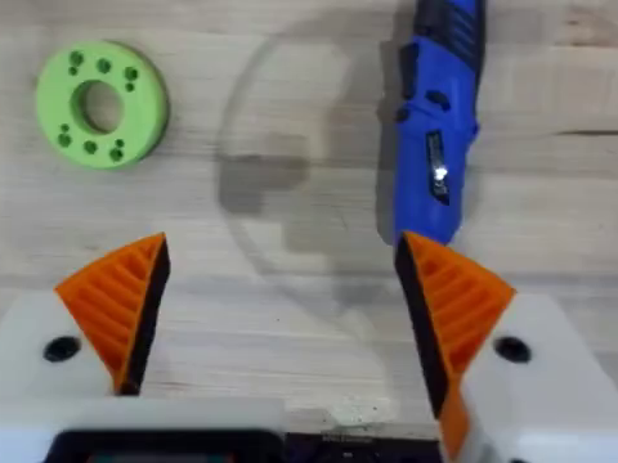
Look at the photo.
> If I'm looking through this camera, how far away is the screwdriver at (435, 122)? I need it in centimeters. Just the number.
31.0
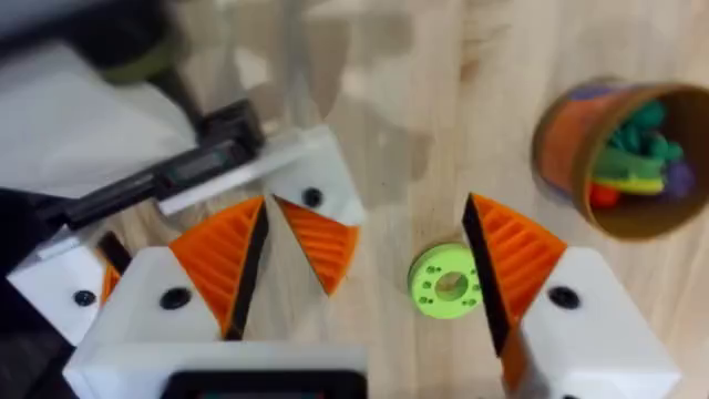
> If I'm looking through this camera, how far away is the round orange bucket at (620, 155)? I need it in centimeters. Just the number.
33.2
